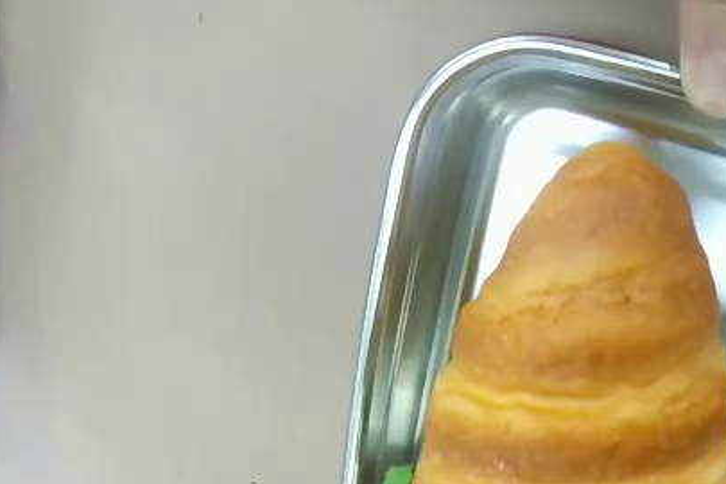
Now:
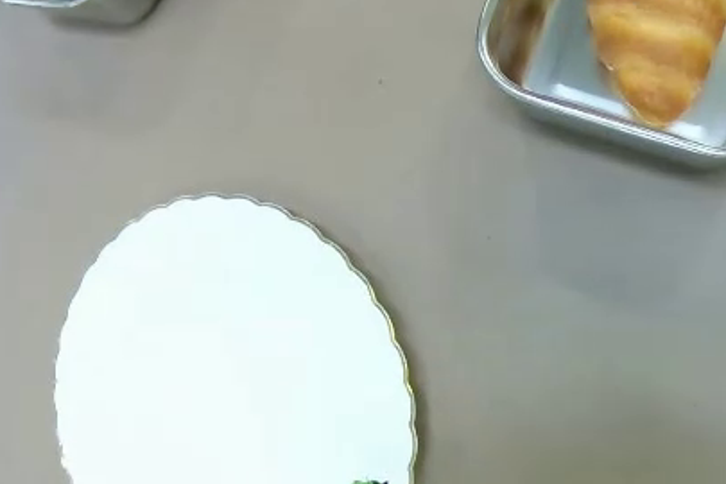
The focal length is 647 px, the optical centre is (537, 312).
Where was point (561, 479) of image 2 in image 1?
out of view
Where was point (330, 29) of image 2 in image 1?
[175, 405]
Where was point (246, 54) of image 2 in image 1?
[98, 417]
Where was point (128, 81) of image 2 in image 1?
out of view
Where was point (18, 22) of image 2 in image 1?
out of view
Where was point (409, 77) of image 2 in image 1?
[285, 481]
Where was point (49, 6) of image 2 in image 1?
out of view
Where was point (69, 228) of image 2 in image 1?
out of view
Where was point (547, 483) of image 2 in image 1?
out of view
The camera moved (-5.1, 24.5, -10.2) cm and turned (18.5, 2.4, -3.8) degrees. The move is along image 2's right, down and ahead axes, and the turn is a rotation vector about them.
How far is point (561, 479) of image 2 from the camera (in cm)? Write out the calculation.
Same point in image 1: out of view, so can't triangulate
Depth ~ 29.1 cm
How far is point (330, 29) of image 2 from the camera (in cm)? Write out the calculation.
Same point in image 1: (175, 405)
Lens distortion: too large to triangulate
Depth ~ 30.3 cm
